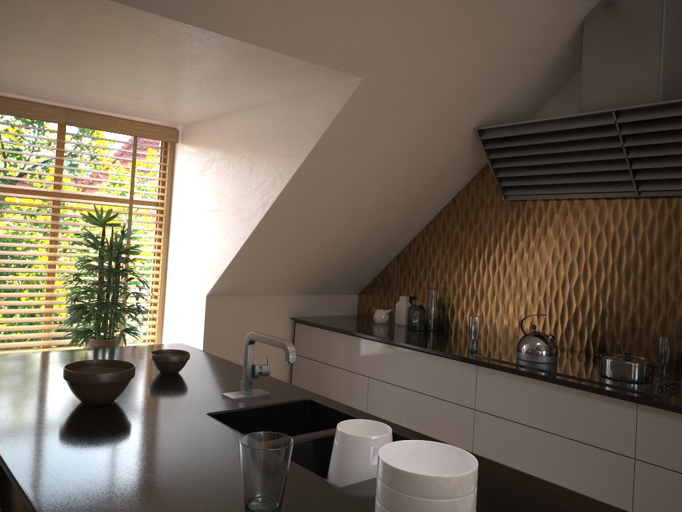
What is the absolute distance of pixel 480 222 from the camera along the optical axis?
3.63 meters

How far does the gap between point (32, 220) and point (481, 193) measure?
272cm

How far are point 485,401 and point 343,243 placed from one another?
1.37 metres

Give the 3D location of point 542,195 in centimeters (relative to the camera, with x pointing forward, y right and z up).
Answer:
(326, 111, 19)

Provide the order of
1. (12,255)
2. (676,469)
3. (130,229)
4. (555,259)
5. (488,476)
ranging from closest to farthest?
(488,476) < (676,469) < (555,259) < (12,255) < (130,229)

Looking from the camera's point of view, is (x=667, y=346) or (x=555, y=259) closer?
(x=667, y=346)

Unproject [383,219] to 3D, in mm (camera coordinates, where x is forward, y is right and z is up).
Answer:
(3691, 265, 74)

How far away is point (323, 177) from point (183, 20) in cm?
123

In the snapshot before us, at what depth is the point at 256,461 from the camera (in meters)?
1.08

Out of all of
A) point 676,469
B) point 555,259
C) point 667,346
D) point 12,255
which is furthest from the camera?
point 12,255

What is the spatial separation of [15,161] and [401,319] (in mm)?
2578

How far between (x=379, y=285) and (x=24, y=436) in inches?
118

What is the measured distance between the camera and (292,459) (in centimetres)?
155

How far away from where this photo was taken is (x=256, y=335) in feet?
6.34

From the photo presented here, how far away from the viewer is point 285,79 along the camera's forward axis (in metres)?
2.74

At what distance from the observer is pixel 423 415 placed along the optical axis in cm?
310

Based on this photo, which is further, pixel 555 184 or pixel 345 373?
pixel 345 373

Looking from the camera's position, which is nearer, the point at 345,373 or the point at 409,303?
the point at 345,373

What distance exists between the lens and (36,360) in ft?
7.63

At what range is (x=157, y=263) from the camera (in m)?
4.11

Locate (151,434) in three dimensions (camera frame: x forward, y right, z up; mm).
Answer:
(1545, -496, -532)

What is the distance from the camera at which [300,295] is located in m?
4.10

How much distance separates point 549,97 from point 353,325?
181cm
